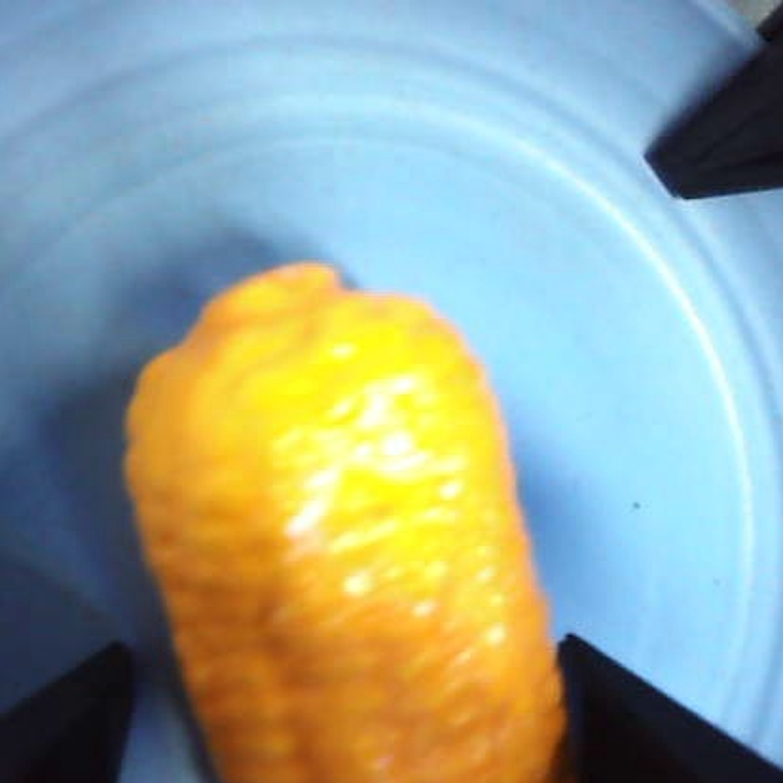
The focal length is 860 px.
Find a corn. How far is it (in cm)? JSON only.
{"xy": [334, 626], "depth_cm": 9.2}
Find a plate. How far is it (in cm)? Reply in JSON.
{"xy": [675, 380], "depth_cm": 15.7}
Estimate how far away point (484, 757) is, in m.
0.097
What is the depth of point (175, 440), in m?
0.095
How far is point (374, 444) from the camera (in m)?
0.095
